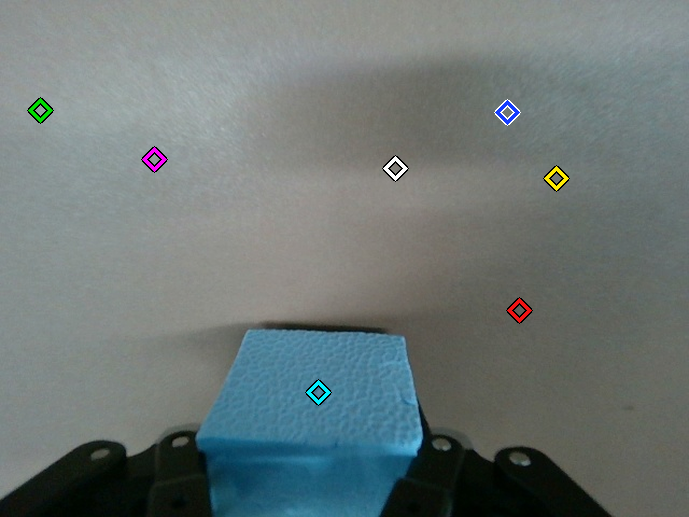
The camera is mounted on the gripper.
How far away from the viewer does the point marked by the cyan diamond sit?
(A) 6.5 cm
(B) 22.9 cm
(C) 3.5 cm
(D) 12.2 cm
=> (D) 12.2 cm
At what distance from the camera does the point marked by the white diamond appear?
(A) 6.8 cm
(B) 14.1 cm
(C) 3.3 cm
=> (B) 14.1 cm
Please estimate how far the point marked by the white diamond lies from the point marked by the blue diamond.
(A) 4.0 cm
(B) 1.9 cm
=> (A) 4.0 cm
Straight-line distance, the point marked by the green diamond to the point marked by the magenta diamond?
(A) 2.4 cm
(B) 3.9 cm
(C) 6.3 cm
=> (B) 3.9 cm
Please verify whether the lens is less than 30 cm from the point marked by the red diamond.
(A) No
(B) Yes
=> (B) Yes
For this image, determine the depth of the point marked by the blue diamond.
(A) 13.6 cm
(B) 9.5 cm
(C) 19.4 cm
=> (A) 13.6 cm
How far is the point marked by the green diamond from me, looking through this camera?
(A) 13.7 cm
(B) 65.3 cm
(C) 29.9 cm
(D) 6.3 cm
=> (A) 13.7 cm
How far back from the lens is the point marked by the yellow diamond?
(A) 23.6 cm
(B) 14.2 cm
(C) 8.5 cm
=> (B) 14.2 cm
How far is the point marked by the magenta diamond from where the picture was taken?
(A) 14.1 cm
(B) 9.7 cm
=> (A) 14.1 cm
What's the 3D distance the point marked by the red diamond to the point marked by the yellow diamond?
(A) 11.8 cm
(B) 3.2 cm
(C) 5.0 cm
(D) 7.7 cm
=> (C) 5.0 cm
